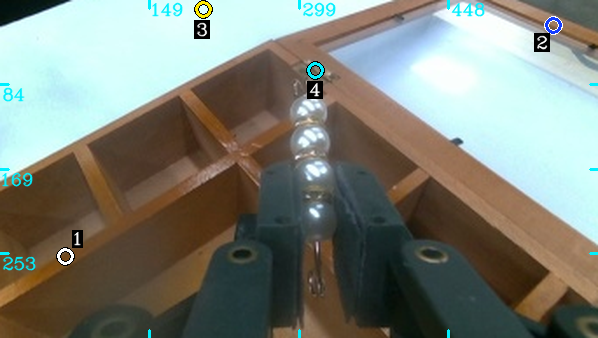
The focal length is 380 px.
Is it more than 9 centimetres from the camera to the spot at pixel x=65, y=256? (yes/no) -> yes
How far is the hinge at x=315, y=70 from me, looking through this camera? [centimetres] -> about 22 centimetres
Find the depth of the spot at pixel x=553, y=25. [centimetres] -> about 27 centimetres
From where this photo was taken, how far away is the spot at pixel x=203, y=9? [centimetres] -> about 36 centimetres
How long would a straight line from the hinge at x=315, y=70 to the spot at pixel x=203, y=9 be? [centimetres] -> about 20 centimetres
